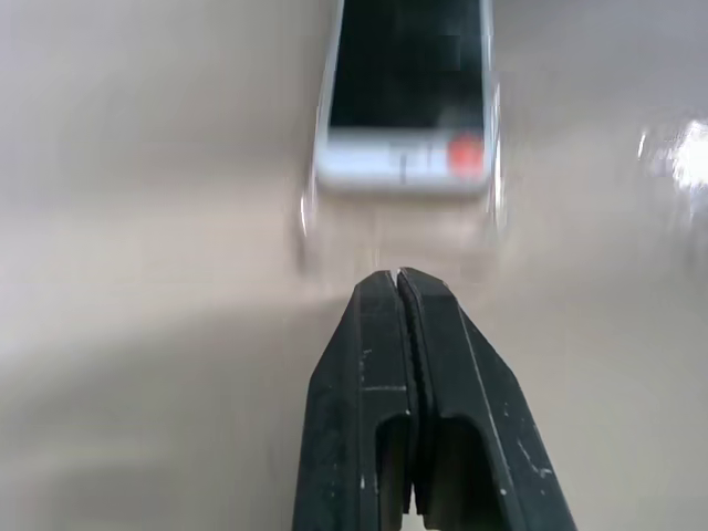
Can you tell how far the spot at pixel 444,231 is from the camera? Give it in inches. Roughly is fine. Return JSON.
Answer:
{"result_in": 5}
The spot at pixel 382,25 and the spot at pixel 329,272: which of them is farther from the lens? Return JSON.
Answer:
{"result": "spot at pixel 382,25"}
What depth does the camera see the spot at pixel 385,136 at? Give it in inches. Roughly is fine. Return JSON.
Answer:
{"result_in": 5}
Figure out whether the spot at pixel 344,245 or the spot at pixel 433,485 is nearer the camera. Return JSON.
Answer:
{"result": "spot at pixel 433,485"}
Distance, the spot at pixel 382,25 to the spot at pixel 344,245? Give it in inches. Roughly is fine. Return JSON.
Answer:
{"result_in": 3}
